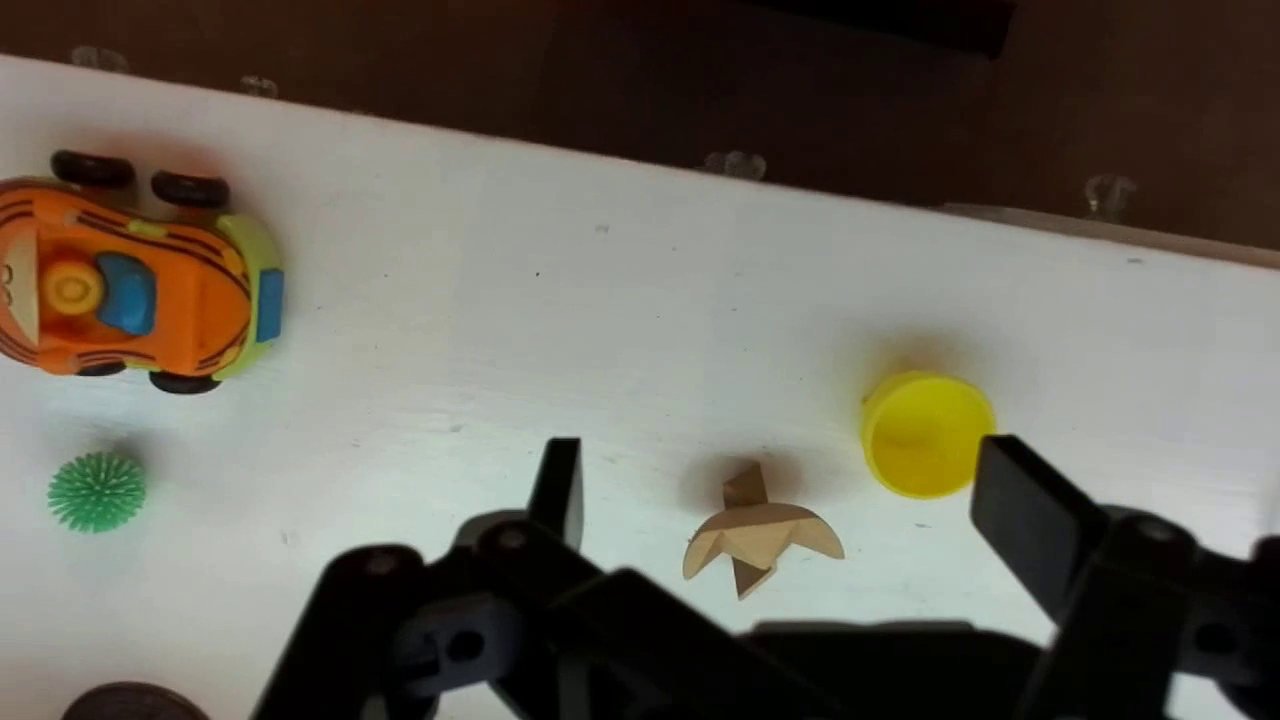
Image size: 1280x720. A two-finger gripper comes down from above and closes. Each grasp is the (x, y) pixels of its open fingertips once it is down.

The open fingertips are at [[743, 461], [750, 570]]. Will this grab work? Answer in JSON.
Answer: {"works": true}

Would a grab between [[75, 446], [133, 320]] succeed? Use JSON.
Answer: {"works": false, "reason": "finger_hits_object"}

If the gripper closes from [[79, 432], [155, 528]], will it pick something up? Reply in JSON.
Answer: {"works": true}

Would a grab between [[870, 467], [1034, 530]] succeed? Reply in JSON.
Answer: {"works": false, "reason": "finger_hits_object"}

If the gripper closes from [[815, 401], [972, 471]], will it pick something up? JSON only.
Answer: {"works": true}

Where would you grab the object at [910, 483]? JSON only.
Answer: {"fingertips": [[842, 470], [973, 356]]}

